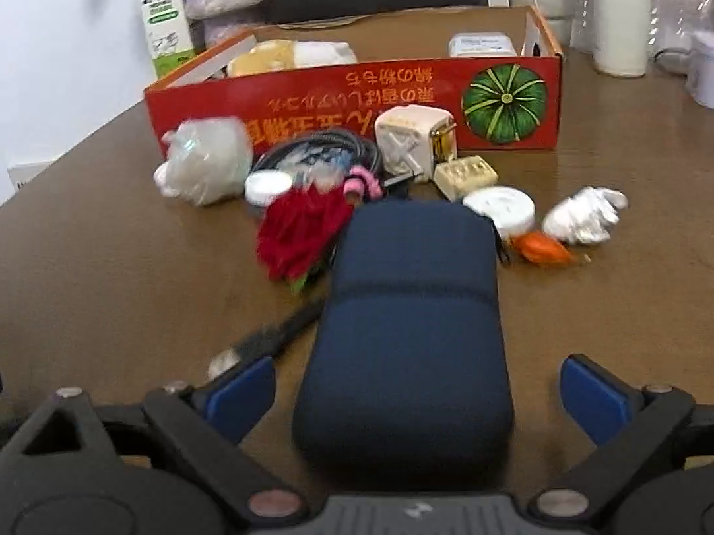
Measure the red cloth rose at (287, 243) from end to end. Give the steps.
Physical size ≈ 4.7 cm
Endpoints: (268, 272), (322, 192)
Size in the image = √((322 - 268)² + (272 - 192)²) = 97 px
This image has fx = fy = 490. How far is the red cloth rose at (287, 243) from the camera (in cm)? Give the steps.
Depth = focal length × physical size / size in the image = 490 × 4.7 / 97 = 23.7 cm
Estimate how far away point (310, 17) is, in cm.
53.3
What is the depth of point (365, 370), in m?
0.15
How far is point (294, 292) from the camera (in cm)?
22.9
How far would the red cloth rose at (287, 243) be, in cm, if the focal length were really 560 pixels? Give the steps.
Depth = focal length × physical size / size in the image = 560 × 4.7 / 97 = 27.1 cm
